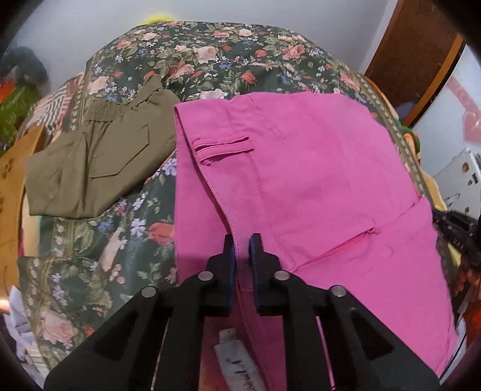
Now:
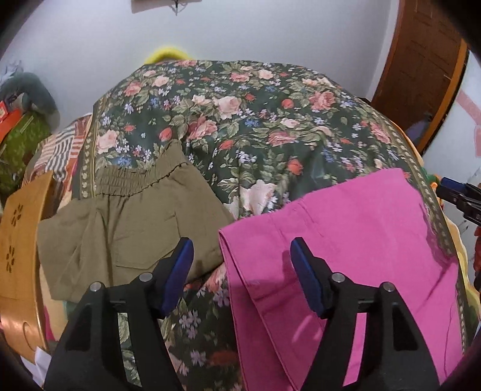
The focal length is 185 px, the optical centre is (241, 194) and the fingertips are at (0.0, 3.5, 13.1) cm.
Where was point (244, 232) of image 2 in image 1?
[194, 107]
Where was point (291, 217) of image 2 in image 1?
[237, 102]
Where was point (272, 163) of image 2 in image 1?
[231, 79]
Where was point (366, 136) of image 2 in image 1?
[329, 74]
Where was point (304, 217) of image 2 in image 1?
[250, 104]
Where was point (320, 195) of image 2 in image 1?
[268, 95]
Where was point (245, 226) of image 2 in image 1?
[195, 104]
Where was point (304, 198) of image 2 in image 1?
[252, 93]
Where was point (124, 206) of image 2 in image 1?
[106, 130]
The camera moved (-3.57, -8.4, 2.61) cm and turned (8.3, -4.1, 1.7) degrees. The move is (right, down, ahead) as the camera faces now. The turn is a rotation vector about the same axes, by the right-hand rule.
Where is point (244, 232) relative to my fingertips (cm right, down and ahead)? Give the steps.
Same point in image 1: (194, 107)
Lens distortion: too large to triangulate
Depth by eye ≈ 14.1 cm
Right of the camera = (x - centre x) × depth / focal length = (244 - 241) × 14.1 / 185 = 0.2 cm
Down from the camera = (y - centre y) × depth / focal length = (232 - 194) × 14.1 / 185 = 2.9 cm
Offset = (right, down, depth) - fingertips = (0.2, 2.9, 14.1) - (0.0, 3.5, 13.1) = (0.2, -0.6, 1.0) cm
Between the fingers? maybe
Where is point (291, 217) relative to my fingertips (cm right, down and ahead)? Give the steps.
Same point in image 1: (237, 102)
Lens distortion: too large to triangulate
Depth by eye ≈ 15.2 cm
Right of the camera = (x - centre x) × depth / focal length = (291 - 241) × 15.2 / 185 = 4.1 cm
Down from the camera = (y - centre y) × depth / focal length = (217 - 194) × 15.2 / 185 = 1.9 cm
Offset = (right, down, depth) - fingertips = (4.1, 1.9, 15.2) - (0.0, 3.5, 13.1) = (4.1, -1.6, 2.1) cm
Between the fingers? no
